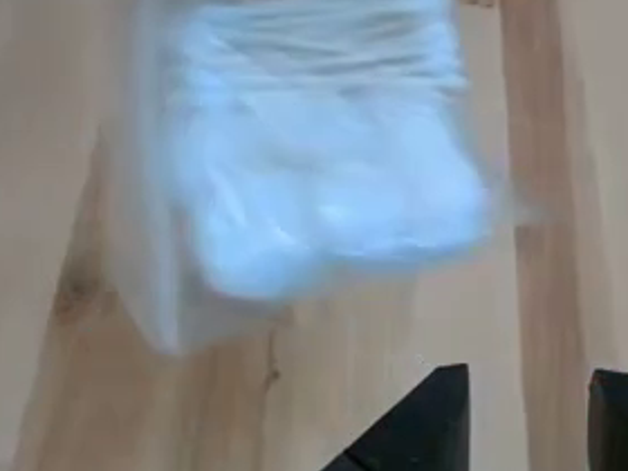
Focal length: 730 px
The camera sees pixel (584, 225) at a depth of 31.9 cm.
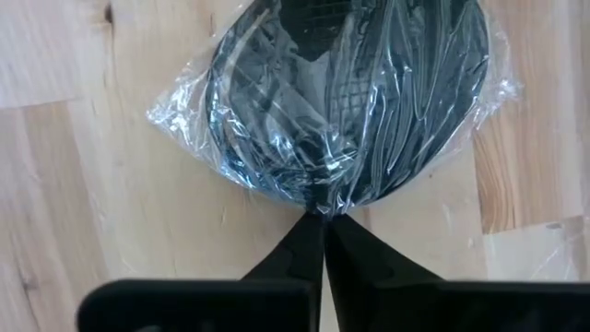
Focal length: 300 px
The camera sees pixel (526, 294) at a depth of 3.5 cm.
